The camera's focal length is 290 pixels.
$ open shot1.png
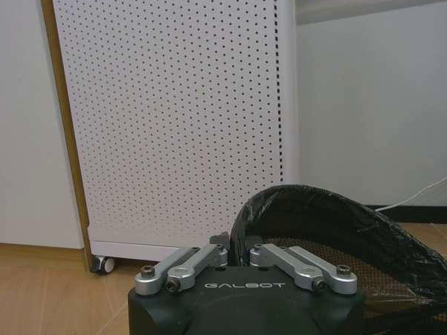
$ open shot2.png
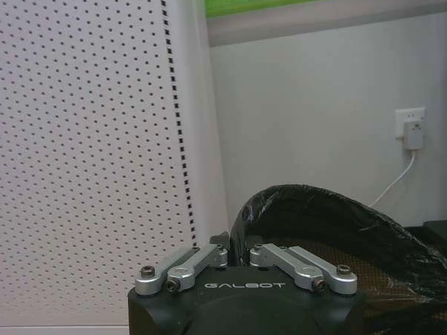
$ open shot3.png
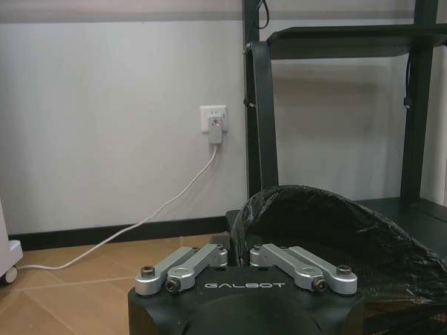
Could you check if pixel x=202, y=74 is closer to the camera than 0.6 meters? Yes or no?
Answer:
no
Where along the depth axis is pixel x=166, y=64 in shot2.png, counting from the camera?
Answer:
0.446 meters
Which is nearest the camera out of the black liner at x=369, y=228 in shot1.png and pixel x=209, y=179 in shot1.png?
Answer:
the black liner at x=369, y=228 in shot1.png
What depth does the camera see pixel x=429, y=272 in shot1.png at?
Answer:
0.250 meters
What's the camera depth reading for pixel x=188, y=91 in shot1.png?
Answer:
0.619 meters
